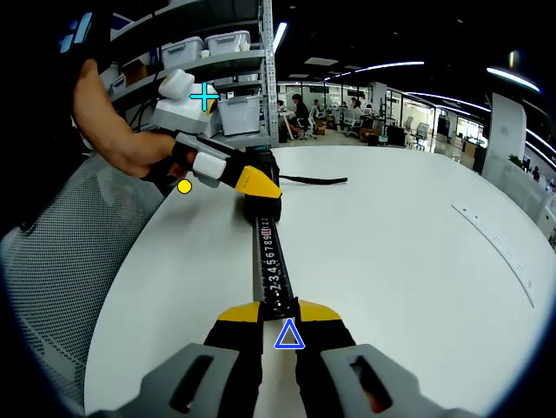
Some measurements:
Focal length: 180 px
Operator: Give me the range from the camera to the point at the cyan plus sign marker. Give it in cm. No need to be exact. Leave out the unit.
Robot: 17
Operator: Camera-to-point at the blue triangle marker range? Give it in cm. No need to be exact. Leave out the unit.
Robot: 12
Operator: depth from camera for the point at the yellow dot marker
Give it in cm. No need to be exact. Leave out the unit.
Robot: 38
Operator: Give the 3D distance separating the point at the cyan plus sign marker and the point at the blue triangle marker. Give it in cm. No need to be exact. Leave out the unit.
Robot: 25
